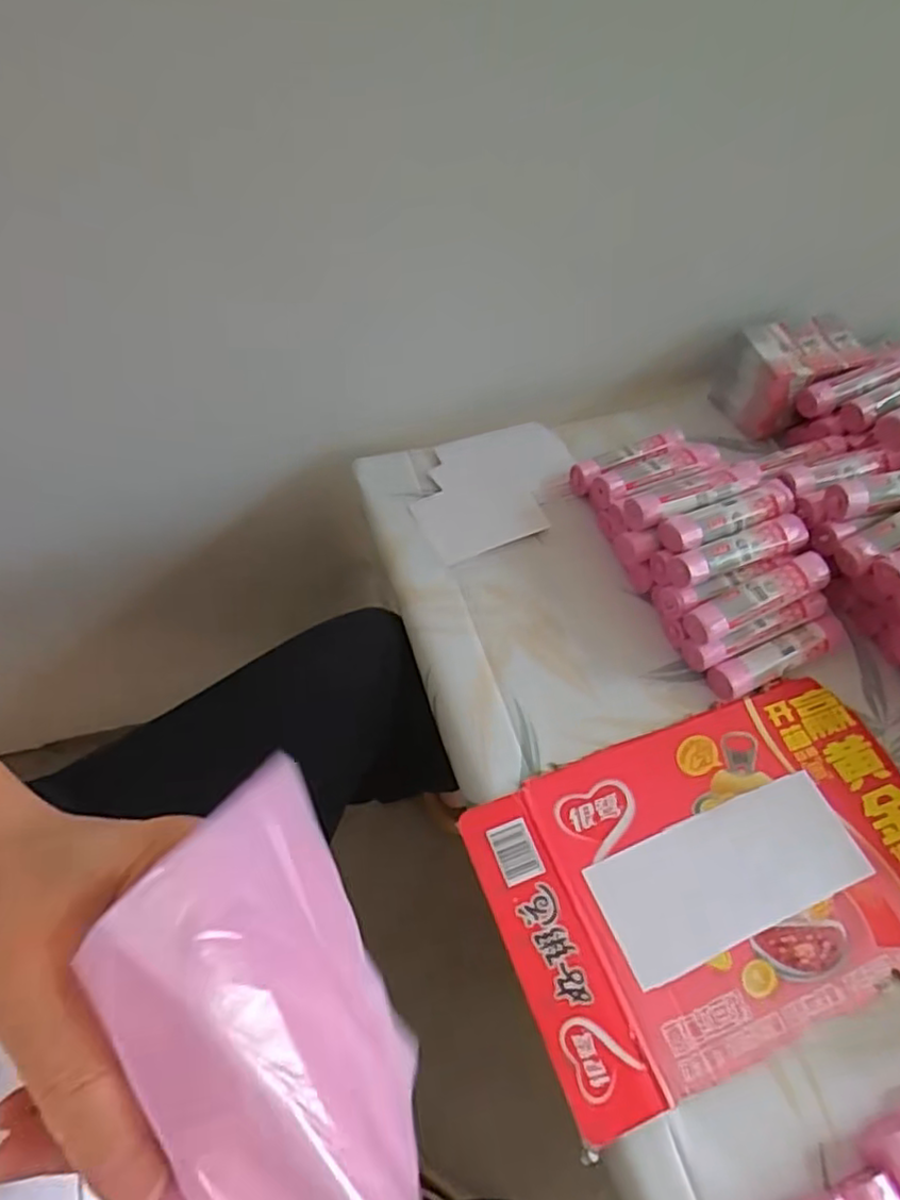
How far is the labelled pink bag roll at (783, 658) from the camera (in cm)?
54.9
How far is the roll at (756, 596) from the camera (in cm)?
54.0
